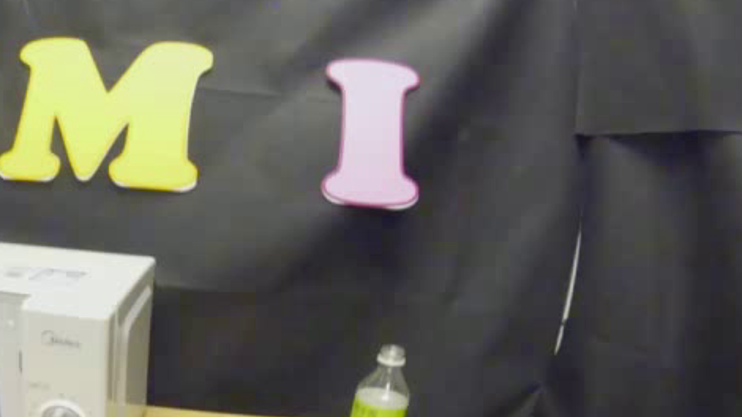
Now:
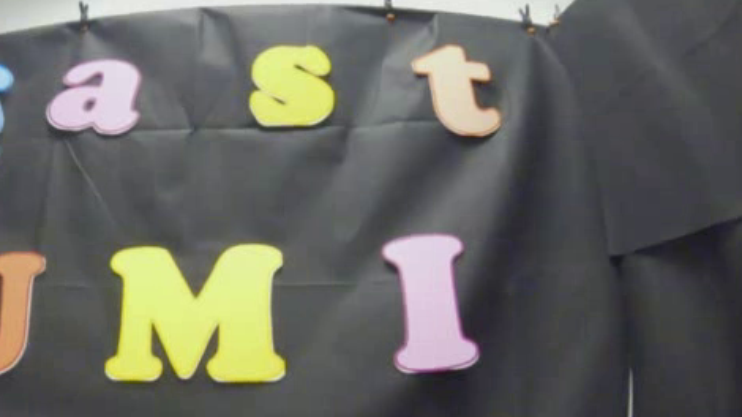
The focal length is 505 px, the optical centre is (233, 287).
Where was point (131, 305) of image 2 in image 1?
[36, 97]
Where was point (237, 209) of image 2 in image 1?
[171, 8]
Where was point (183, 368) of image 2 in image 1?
[83, 169]
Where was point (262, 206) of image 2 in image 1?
[200, 8]
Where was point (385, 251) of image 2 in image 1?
[330, 70]
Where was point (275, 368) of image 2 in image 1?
[185, 177]
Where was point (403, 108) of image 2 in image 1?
out of view
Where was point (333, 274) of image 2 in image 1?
[268, 83]
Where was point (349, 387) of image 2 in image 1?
[266, 209]
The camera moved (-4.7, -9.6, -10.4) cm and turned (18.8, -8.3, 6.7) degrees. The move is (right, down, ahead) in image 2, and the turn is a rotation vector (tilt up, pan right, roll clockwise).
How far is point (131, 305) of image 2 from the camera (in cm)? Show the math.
Same point in image 1: (36, 97)
Lens distortion: too large to triangulate
Depth by eye ≈ 103.0 cm
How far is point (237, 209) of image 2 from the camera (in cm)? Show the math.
Same point in image 1: (171, 8)
Lens distortion: too large to triangulate
Depth by eye ≈ 106.6 cm
